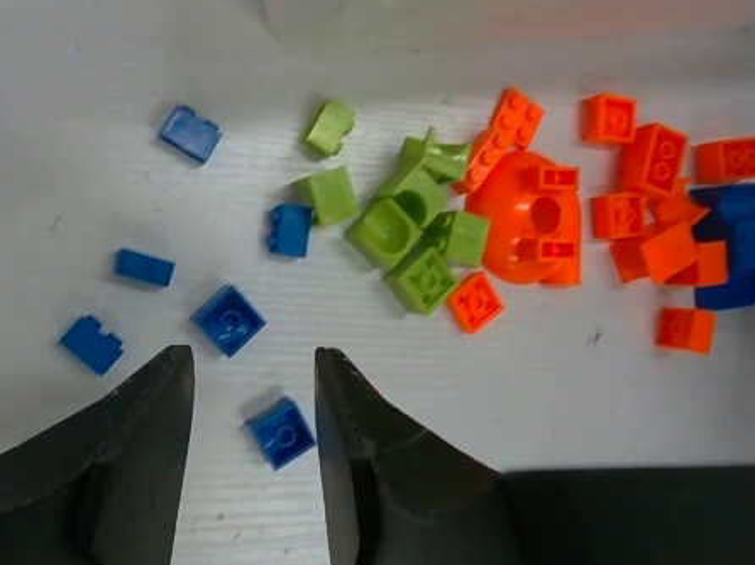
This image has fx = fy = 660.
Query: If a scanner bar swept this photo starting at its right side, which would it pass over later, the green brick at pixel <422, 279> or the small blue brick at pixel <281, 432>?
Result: The small blue brick.
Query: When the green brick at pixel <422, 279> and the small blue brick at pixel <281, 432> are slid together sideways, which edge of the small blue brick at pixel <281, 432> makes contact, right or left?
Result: Right.
